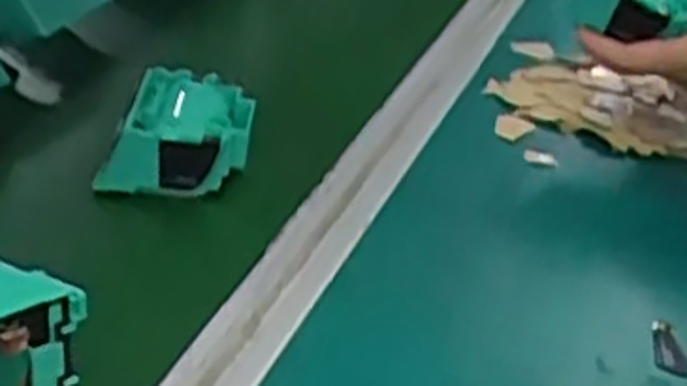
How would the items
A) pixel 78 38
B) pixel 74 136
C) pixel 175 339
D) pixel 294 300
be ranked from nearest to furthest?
pixel 294 300 < pixel 175 339 < pixel 74 136 < pixel 78 38

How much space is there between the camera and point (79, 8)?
2.430ft

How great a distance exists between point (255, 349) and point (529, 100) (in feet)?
1.00

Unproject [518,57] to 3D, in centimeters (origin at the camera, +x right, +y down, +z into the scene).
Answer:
(11.8, -9.1, 76.8)

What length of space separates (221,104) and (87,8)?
17.6 centimetres

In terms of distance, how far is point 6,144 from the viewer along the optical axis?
2.204ft

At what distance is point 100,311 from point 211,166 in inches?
3.73

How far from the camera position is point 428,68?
0.82 m

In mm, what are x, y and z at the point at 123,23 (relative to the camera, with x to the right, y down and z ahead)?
(-148, -114, 771)

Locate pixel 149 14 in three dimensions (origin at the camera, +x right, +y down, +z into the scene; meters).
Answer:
(-0.160, -0.147, 0.948)

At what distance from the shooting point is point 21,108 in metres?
0.71

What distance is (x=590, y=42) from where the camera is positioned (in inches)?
26.61

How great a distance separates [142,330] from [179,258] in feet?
0.14

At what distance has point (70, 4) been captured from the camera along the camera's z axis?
734mm

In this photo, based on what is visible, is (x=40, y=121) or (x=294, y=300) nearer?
(x=294, y=300)

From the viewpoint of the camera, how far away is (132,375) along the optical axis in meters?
0.59

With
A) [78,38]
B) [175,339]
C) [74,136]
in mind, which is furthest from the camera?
[78,38]

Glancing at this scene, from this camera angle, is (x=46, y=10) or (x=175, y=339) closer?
(x=175, y=339)

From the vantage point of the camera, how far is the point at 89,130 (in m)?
0.67

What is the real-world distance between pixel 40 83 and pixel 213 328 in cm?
28.2

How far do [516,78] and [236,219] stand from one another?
0.24 m

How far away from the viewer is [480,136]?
2.247 feet

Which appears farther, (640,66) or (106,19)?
(106,19)
